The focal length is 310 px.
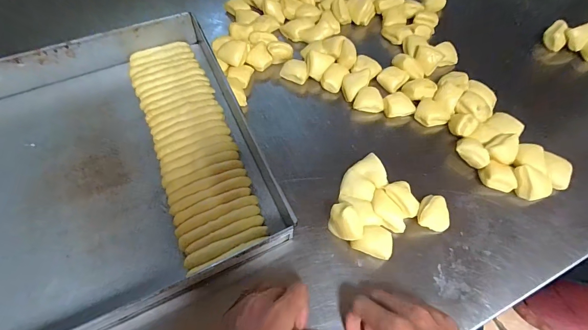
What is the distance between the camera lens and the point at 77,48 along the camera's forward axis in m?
0.48

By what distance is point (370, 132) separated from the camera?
0.48m

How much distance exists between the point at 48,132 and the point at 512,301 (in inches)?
25.94

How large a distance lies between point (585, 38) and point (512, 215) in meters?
0.38

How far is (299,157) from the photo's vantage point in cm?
46.0

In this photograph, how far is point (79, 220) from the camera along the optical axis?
401mm

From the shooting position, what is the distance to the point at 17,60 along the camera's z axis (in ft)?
1.54

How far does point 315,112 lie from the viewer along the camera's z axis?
0.50m

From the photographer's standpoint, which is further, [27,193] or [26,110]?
[26,110]

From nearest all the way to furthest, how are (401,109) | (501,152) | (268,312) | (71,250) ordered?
(268,312) → (71,250) → (501,152) → (401,109)

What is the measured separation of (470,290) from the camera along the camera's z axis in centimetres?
36.4

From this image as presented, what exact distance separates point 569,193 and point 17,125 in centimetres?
79.5

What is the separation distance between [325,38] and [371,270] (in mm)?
400

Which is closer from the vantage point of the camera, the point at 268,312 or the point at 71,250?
the point at 268,312

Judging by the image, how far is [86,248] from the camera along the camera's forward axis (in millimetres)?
385

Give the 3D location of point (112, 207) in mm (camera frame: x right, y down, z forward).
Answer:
(-239, 56, 411)

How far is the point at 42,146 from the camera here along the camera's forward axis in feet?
1.50

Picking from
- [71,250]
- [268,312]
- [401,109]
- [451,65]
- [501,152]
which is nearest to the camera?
[268,312]

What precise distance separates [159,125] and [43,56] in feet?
0.69

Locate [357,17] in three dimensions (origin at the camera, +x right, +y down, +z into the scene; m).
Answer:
(0.117, -0.274, 0.577)

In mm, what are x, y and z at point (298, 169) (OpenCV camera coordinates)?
(6, 7, 449)

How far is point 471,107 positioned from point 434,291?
0.27 m

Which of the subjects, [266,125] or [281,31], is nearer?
[266,125]
